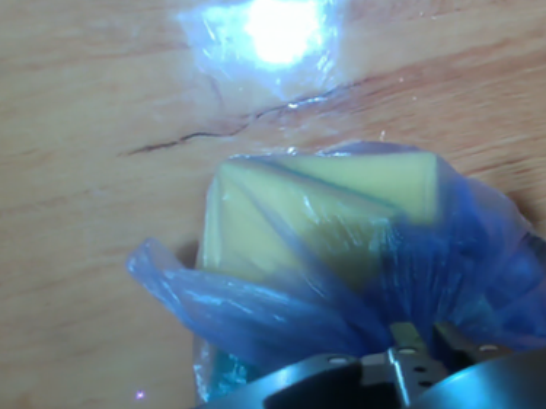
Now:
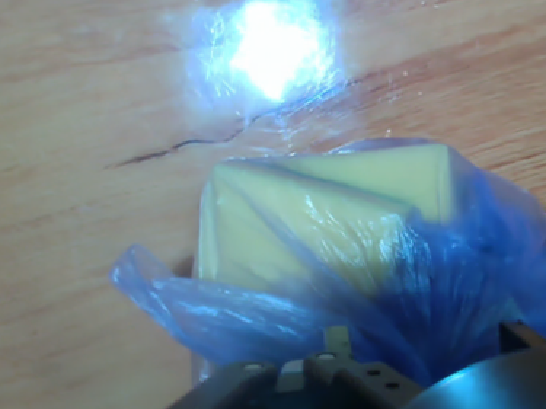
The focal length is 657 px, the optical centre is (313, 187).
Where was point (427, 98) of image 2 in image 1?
[420, 103]
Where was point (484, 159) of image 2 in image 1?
[469, 163]
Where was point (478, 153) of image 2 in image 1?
[464, 157]
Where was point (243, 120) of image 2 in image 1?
[248, 116]
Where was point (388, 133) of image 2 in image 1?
[382, 135]
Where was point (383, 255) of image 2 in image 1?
[371, 254]
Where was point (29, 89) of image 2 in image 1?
[48, 78]
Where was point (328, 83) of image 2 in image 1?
[329, 85]
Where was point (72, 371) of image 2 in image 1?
[81, 340]
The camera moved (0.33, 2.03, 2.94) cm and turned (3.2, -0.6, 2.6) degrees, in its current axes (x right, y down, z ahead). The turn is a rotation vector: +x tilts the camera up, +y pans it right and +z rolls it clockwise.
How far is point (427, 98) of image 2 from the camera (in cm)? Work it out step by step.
In image 1: (420, 103)
Lens distortion: small
Without the rotation = (420, 103) rotated by (-3.2, 0.6, -2.6) degrees = (423, 135)
Disparity in y = 135 - 98 = 37 px
Pixels from centre = 135 - 187 = -52 px
Depth = (focal length × move down - pixels from centre × move ahead) / disparity = (657 × 2.03 - (-52) × 2.94) / 37 = (1333.71 - (-152.88)) / 37 = 1486.59 / 37 = 40.2 cm
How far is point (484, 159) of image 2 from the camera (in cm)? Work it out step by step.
In image 1: (469, 163)
Lens distortion: small
Without the rotation = (469, 163) rotated by (-3.2, 0.6, -2.6) degrees = (476, 192)
Disparity in y = 192 - 159 = 33 px
Pixels from centre = 192 - 187 = 5 px
Depth = (focal length × move down - pixels from centre × move ahead) / disparity = (657 × 2.03 - 5 × 2.94) / 33 = (1333.71 - 14.7) / 33 = 1319.01 / 33 = 40.0 cm
